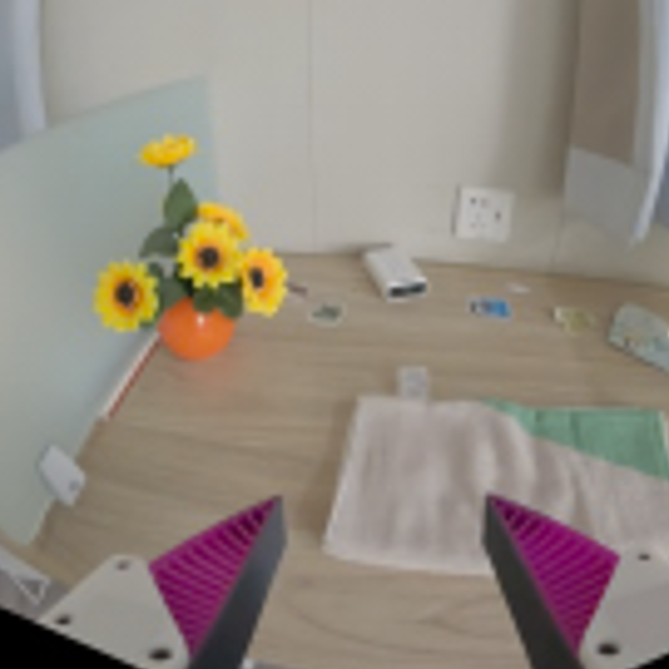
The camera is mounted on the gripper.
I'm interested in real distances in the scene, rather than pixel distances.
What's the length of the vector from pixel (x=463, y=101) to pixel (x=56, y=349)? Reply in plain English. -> roughly 609 mm
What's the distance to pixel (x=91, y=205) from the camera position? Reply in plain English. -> Its depth is about 407 mm.
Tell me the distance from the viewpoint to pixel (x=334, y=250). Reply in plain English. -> 740 mm from the camera.
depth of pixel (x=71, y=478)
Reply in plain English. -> The camera is 371 mm from pixel (x=71, y=478).
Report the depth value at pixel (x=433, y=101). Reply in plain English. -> I'd say 554 mm.
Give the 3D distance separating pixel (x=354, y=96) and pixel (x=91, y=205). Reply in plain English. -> Looks like 395 mm.
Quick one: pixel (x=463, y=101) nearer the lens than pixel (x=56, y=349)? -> No.
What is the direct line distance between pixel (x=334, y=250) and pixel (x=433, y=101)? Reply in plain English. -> My estimate is 302 mm.
